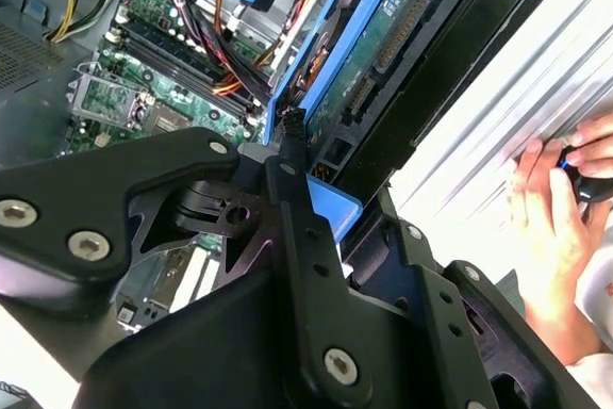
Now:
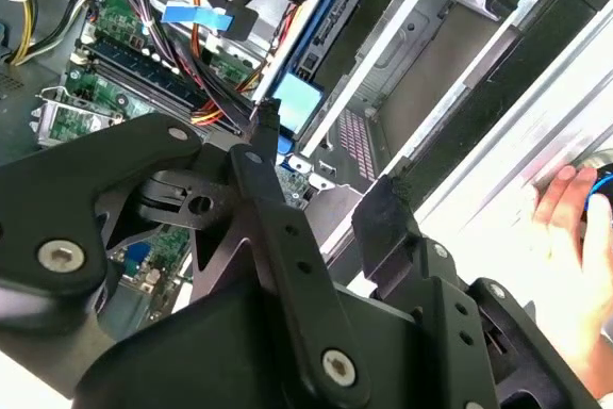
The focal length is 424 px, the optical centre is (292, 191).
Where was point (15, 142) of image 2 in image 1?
[50, 112]
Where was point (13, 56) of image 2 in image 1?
[53, 34]
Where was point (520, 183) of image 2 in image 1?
[501, 159]
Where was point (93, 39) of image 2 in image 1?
[126, 20]
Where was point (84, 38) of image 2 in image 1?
[119, 19]
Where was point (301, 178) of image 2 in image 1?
hidden
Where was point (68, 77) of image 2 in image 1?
[101, 54]
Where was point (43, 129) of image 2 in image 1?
[77, 100]
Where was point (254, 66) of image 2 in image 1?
[267, 47]
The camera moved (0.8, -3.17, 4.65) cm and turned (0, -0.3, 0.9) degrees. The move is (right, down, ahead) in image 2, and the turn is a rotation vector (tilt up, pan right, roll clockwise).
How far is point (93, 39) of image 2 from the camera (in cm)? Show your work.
In image 1: (126, 20)
Lens distortion: small
With the camera's turn undone = (126, 20) rotated by (0, 0.3, -0.9) degrees = (126, 23)
Shift in x = 126 − 93 = 33 px
Pixels from centre = 126 − 292 = -166 px
Depth = (focal length × move right − pixels from centre × move ahead) ÷ shift = (424 × 0.8 − (-166) × 4.65) ÷ 33 = (339.2 − (-771.9)) ÷ 33 = 1111.1 ÷ 33 = 33.7 cm
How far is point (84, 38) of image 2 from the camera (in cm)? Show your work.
In image 1: (119, 19)
Lens distortion: small
With the camera's turn undone = (119, 19) rotated by (0, 0.3, -0.9) degrees = (119, 22)
Shift in x = 119 − 84 = 35 px
Pixels from centre = 119 − 292 = -173 px
Depth = (focal length × move right − pixels from centre × move ahead) ÷ shift = (424 × 0.8 − (-173) × 4.65) ÷ 35 = (339.2 − (-804.45)) ÷ 35 = 1143.65 ÷ 35 = 32.7 cm
